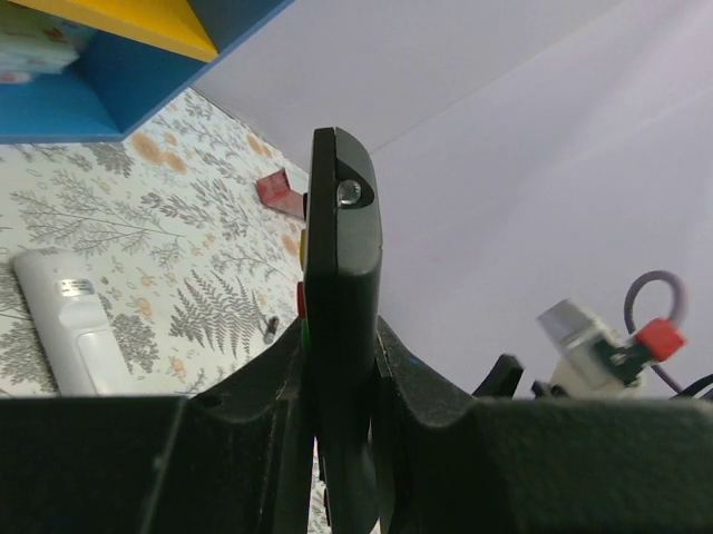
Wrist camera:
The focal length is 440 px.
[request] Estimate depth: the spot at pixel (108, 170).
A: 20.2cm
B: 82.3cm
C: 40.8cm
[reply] C
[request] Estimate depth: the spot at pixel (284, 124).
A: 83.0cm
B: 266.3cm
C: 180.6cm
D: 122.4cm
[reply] A
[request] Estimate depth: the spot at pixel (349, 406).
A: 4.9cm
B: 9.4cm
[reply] B
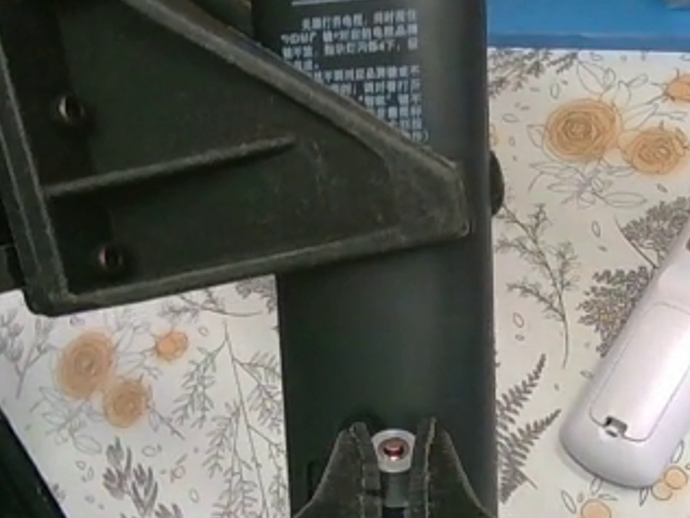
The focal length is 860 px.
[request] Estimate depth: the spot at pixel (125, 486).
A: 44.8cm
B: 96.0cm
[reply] A
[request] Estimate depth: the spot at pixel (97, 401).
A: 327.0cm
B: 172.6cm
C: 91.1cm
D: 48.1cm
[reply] D
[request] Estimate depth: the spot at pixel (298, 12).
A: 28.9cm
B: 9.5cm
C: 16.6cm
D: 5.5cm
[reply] C
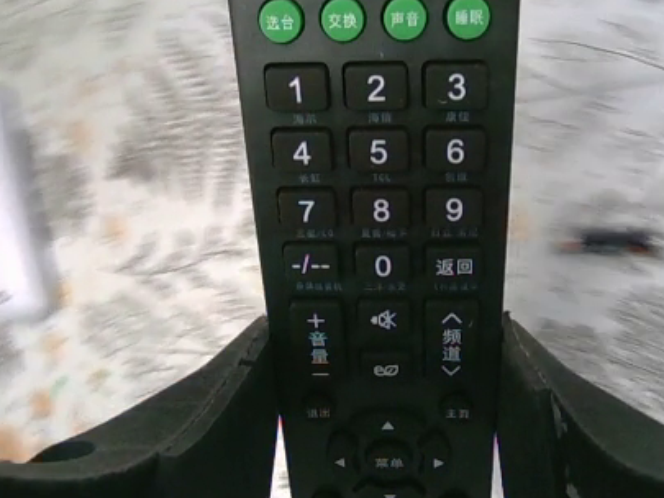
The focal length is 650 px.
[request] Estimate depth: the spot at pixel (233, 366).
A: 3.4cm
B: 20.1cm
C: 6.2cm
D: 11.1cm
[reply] D
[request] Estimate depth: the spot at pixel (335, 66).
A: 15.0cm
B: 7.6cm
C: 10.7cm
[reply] C
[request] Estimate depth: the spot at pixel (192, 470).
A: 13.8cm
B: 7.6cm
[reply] B
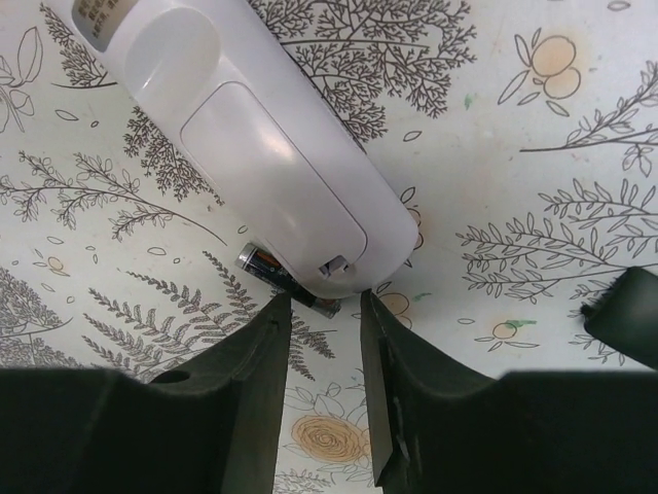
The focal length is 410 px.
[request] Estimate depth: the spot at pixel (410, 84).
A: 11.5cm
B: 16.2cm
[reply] A
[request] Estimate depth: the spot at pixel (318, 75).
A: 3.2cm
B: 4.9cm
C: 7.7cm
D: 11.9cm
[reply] D
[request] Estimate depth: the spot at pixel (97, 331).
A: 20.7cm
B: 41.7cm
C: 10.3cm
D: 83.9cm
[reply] A
